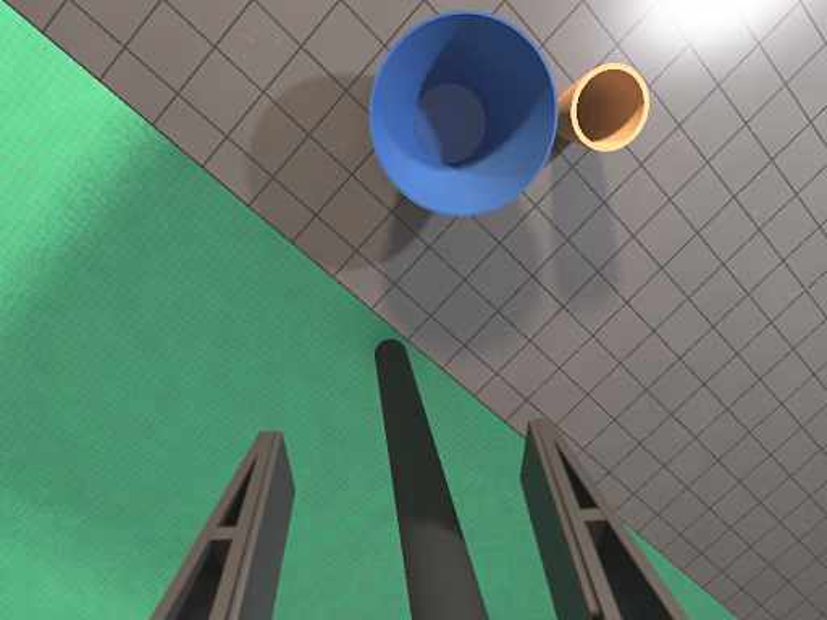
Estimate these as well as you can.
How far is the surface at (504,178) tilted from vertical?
31°
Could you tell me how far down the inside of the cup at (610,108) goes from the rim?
6.3 centimetres
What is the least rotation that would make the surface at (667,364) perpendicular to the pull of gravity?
0°
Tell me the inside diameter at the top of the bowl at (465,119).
13.0 centimetres
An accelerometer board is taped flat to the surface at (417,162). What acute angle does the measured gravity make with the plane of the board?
32°
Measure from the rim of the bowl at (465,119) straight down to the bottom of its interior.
5.8 centimetres
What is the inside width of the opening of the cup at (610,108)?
5.1 centimetres
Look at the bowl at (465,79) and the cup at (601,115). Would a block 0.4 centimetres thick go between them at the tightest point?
yep
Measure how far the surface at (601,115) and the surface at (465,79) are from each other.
11.4 centimetres
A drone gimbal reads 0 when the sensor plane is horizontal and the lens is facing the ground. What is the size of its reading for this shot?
19°
